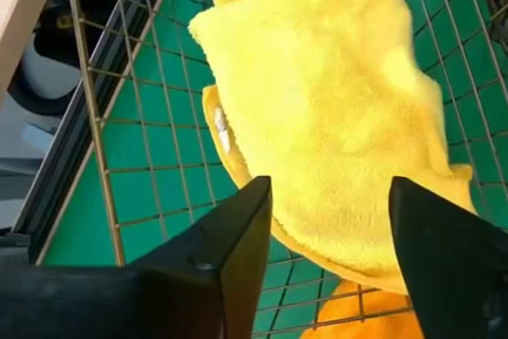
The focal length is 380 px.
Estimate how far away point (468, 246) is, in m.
0.066
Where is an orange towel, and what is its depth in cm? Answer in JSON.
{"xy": [339, 309], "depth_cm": 27.6}
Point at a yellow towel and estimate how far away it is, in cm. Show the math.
Location: (326, 99)
Edge pixels: (229, 171), (439, 89)
Apparent span = √((439 − 229)² + (171 − 89)²) = 225 px
True span ≈ 15.9 cm
Depth = focal length × true span ÷ apparent span = 380 × 15.9 ÷ 225 = 26.9 cm
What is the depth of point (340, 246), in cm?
23.7
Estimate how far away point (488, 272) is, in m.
0.060
